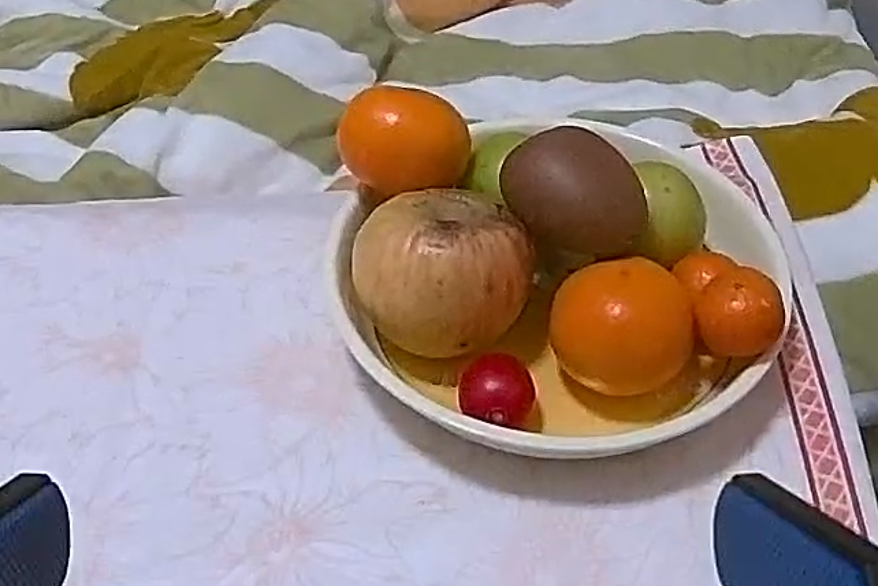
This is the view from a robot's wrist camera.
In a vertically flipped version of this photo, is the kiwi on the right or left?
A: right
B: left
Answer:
A: right
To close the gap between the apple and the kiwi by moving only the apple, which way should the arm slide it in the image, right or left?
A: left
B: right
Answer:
B: right
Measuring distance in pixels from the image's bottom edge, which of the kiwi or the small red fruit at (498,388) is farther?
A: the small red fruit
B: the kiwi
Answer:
B: the kiwi
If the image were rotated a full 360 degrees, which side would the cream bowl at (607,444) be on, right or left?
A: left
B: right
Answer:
B: right
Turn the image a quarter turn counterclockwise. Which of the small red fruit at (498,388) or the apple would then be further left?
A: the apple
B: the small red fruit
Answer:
A: the apple
